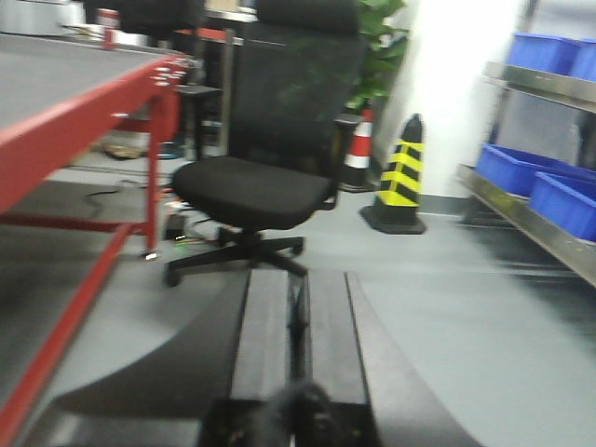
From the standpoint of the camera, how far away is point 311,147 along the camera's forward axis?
1721 millimetres

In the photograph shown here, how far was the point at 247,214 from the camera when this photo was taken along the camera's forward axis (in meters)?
1.337

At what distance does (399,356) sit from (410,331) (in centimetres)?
162.1

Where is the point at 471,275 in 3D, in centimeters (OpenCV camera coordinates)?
(82.0, 32.5, 206.0)

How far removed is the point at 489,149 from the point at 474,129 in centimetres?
26.7

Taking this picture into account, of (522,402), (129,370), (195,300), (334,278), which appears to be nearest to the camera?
(129,370)

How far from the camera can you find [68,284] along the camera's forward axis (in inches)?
62.73

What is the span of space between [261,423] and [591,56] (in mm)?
2075

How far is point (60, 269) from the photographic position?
1670 mm

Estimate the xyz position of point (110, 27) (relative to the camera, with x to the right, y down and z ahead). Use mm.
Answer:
(-652, -644, 1708)

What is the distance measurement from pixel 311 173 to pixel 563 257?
99.9 centimetres

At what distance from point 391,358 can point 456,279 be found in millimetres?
2067

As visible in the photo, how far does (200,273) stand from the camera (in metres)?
1.768

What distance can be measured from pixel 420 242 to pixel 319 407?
2.344m

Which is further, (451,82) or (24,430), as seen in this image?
(451,82)

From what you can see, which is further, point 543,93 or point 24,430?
point 543,93

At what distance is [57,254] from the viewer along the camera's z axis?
5.799 feet

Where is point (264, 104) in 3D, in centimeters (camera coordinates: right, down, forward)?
(-8.5, -36.9, 173.9)

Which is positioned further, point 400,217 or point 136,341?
point 400,217

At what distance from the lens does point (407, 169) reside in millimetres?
2341

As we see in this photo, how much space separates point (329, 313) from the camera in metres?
0.100

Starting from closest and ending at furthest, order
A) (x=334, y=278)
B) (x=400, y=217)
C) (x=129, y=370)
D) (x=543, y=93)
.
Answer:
(x=129, y=370), (x=334, y=278), (x=543, y=93), (x=400, y=217)

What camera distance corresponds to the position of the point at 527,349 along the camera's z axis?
1.596m
